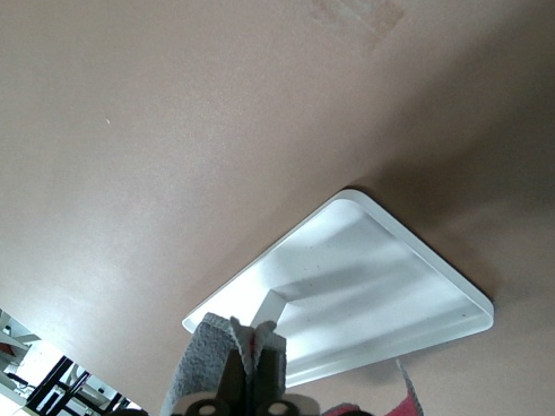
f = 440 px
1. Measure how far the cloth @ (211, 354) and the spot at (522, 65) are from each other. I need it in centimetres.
Approx. 15.2 cm
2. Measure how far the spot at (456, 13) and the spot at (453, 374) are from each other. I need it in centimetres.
Approx. 21.8 cm
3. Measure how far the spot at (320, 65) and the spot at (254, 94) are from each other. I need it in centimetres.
Approx. 3.6 cm
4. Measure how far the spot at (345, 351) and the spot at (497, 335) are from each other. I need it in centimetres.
Approx. 10.2 cm
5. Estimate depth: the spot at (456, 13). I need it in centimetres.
Approx. 14.2 cm
